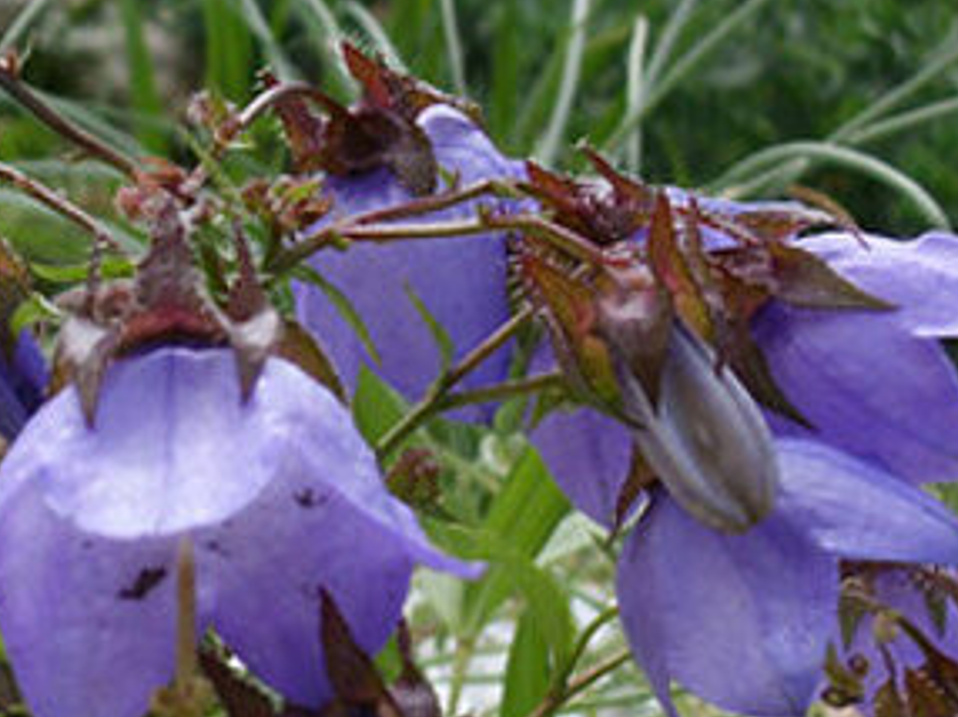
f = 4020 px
<question>What does the flower bud at <705, 437> measure across? (Unit: centimetres)</question>
<answer>1 cm</answer>
